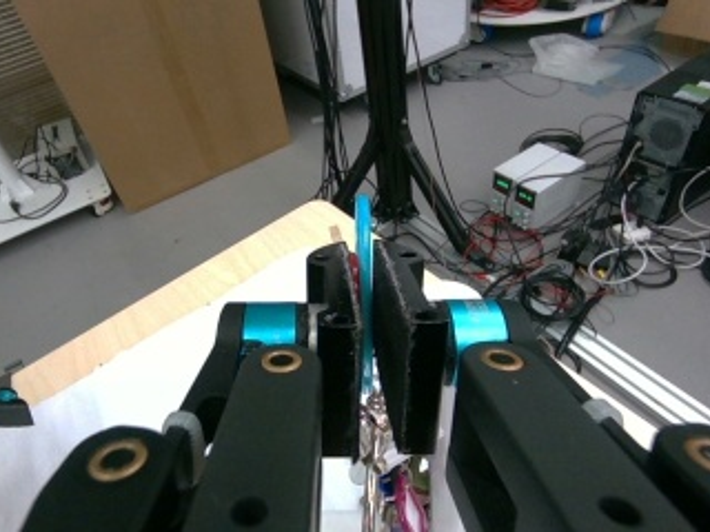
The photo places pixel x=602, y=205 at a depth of 4.8 ft.
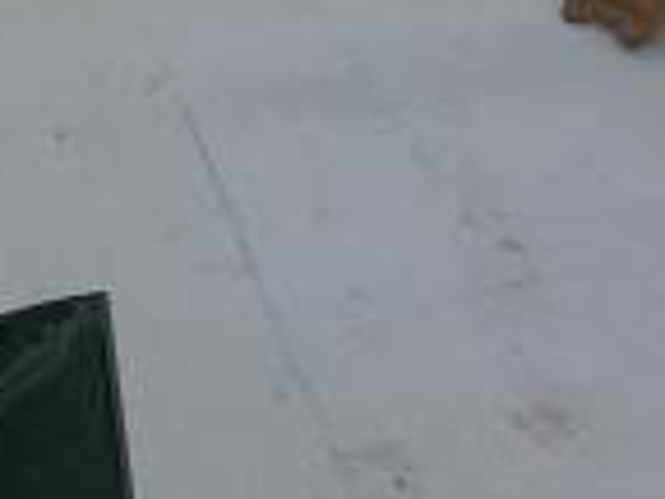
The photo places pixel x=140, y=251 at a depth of 0.8 ft.
